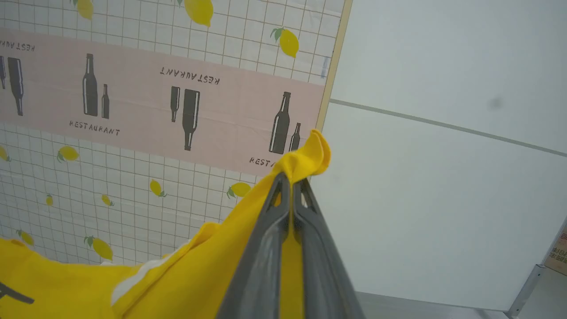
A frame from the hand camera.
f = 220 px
**Question:** Say the depth of the white wall at 443,155. Use m.
**Answer:** 0.81 m

**Question:** how far between the white wall at 443,155 and pixel 517,83
Use m.
**Answer:** 0.36 m

**Question:** In terms of distance to the camera, which is greater: pixel 110,226 or pixel 127,84?
**Answer:** Pixel 110,226

**Question:** In three-dimensional space, how far apart are pixel 110,226 and pixel 127,84? Use m.
**Answer:** 0.50 m

**Question:** Am I right that pixel 345,242 is closer to the camera than pixel 259,60, or not? Yes or no?
**Answer:** No

